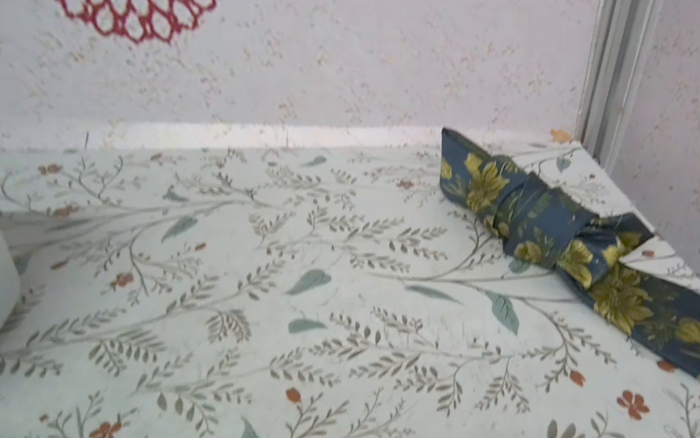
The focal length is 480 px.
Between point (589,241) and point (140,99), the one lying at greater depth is point (140,99).
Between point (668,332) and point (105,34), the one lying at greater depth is point (105,34).
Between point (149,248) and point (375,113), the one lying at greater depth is point (375,113).
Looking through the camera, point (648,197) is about 0.45 m away.
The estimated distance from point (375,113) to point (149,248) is 0.27 m.
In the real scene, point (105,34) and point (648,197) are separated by 0.54 m, point to point.
